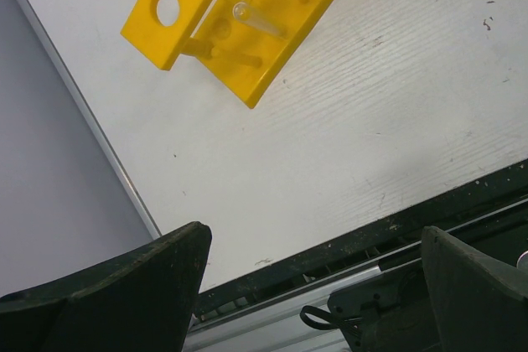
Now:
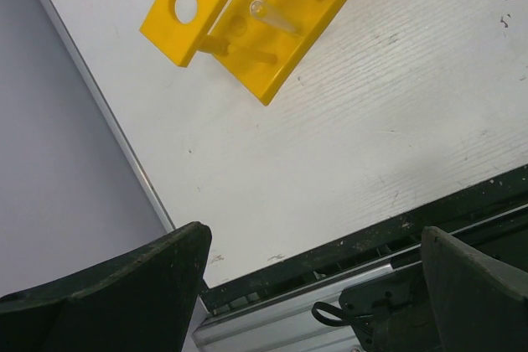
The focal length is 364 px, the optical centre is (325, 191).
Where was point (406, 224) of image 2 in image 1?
[393, 226]
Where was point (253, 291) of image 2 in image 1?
[241, 295]
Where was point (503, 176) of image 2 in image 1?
[488, 177]
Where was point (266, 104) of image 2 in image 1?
[251, 107]
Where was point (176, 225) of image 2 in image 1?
[165, 229]
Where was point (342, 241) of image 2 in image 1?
[330, 244]
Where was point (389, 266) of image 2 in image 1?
[377, 269]
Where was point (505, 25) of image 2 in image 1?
[488, 28]
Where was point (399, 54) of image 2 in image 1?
[384, 57]
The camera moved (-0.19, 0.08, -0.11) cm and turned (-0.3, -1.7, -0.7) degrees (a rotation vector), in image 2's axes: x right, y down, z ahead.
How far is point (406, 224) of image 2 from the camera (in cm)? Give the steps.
Same point in image 1: (393, 226)
Lens distortion: small
Without the rotation = (393, 226) rotated by (0.3, 1.7, 0.7) degrees = (404, 225)
Disparity in x = 404 - 406 = -2 px, too small to triangulate
Depth ≈ 33.6 cm
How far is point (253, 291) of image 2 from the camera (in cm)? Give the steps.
Same point in image 1: (241, 295)
Lens distortion: small
Without the rotation = (241, 295) rotated by (0.3, 1.7, 0.7) degrees = (251, 291)
Disparity in x = 251 - 253 = -2 px, too small to triangulate
Depth ≈ 40.2 cm
